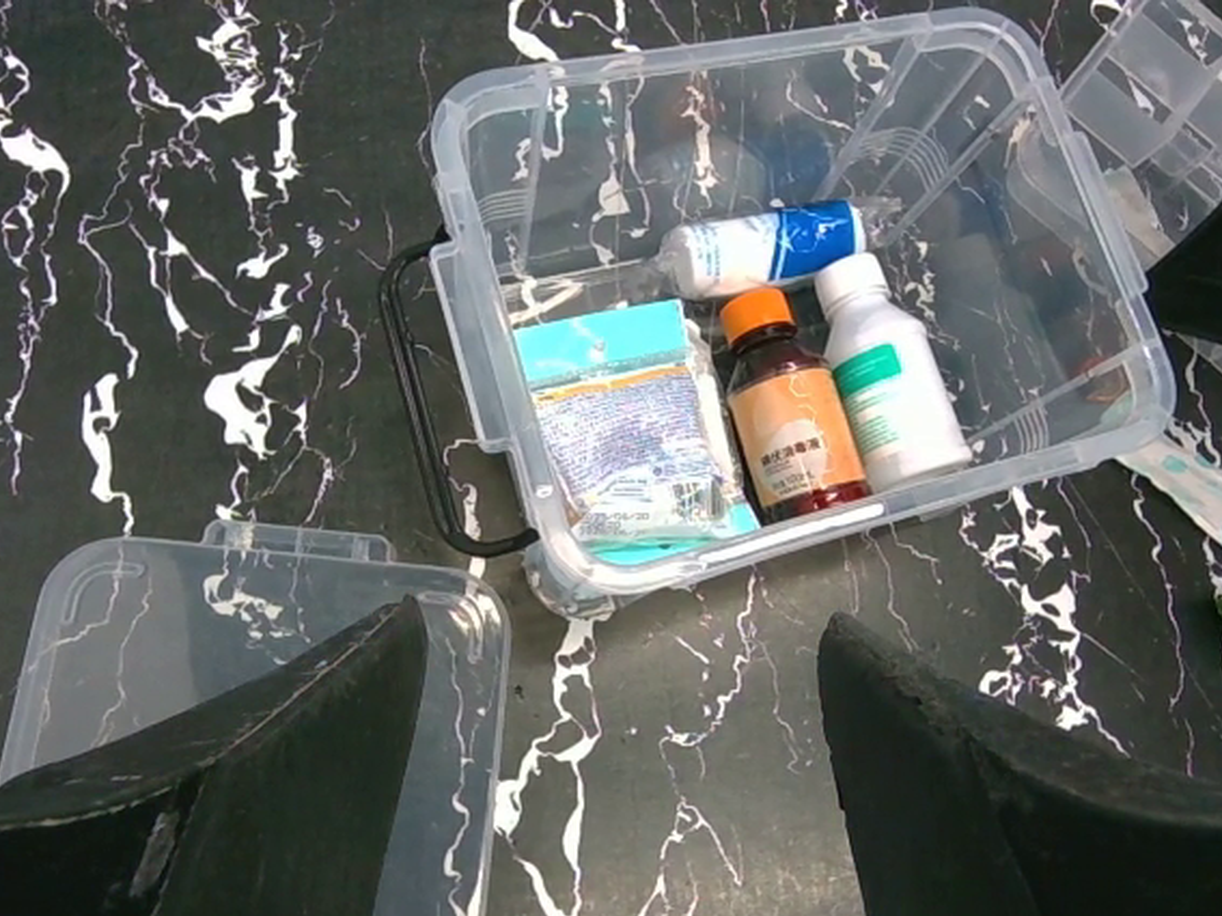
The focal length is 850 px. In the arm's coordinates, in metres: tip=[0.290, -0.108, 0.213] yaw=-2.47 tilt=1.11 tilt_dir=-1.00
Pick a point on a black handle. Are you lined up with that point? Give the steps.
Black handle: pixel (395, 313)
Spot straight below the gripper: (530, 681)
Gap right in the picture: about -0.056 m
Gap up in the picture: about 0.122 m
Picture right, in the arm's axes = (cos(yaw), sin(yaw)) = (cos(-2.47), sin(-2.47)) = (-0.783, -0.622)
Picture up, in the arm's axes = (-sin(yaw), cos(yaw)) = (0.622, -0.783)
Move = gap right * picture right + gap up * picture up = -0.056 * (-0.783, -0.622) + 0.122 * (0.622, -0.783) = (0.120, -0.061) m
New position = tip + move = (0.290, -0.108) + (0.120, -0.061) = (0.410, -0.169) m
Distance to move = sqrt(0.120^2 + (-0.061)^2) = 0.135 m
Lined up (within 0.02 m)? 0.135 >= 0.02, so no
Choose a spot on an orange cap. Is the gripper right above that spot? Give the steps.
Orange cap: pixel (764, 307)
Spot straight below the gripper: (530, 681)
Gap right in the picture: about 0.089 m
Gap up in the picture: about 0.152 m
Picture right, in the arm's axes = (cos(yaw), sin(yaw)) = (cos(-2.47), sin(-2.47)) = (-0.783, -0.622)
Picture up, in the arm's axes = (-sin(yaw), cos(yaw)) = (0.622, -0.783)
Move = gap right * picture right + gap up * picture up = 0.089 * (-0.783, -0.622) + 0.152 * (0.622, -0.783) = (0.025, -0.174) m
New position = tip + move = (0.290, -0.108) + (0.025, -0.174) = (0.315, -0.282) m
Distance to move = sqrt(0.025^2 + (-0.174)^2) = 0.176 m
Lined up (within 0.02 m)? 0.176 >= 0.02, so no
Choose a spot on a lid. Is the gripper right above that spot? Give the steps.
Lid: pixel (854, 274)
Spot straight below the gripper: (530, 681)
Gap right in the picture: about 0.130 m
Gap up in the picture: about 0.171 m
Picture right, in the arm's axes = (cos(yaw), sin(yaw)) = (cos(-2.47), sin(-2.47)) = (-0.783, -0.622)
Picture up, in the arm's axes = (-sin(yaw), cos(yaw)) = (0.622, -0.783)
Move = gap right * picture right + gap up * picture up = 0.130 * (-0.783, -0.622) + 0.171 * (0.622, -0.783) = (0.005, -0.215) m
New position = tip + move = (0.290, -0.108) + (0.005, -0.215) = (0.295, -0.323) m
Distance to move = sqrt(0.005^2 + (-0.215)^2) = 0.215 m
Lined up (within 0.02 m)? 0.215 >= 0.02, so no
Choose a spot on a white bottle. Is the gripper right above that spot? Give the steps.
White bottle: pixel (897, 408)
Spot straight below the gripper: (530, 681)
Gap right in the picture: about 0.142 m
Gap up in the picture: about 0.109 m
Picture right, in the arm's axes = (cos(yaw), sin(yaw)) = (cos(-2.47), sin(-2.47)) = (-0.783, -0.622)
Picture up, in the arm's axes = (-sin(yaw), cos(yaw)) = (0.622, -0.783)
Move = gap right * picture right + gap up * picture up = 0.142 * (-0.783, -0.622) + 0.109 * (0.622, -0.783) = (-0.043, -0.174) m
New position = tip + move = (0.290, -0.108) + (-0.043, -0.174) = (0.247, -0.282) m
Distance to move = sqrt((-0.043)^2 + (-0.174)^2) = 0.179 m
Lined up (within 0.02 m)? 0.179 >= 0.02, so no
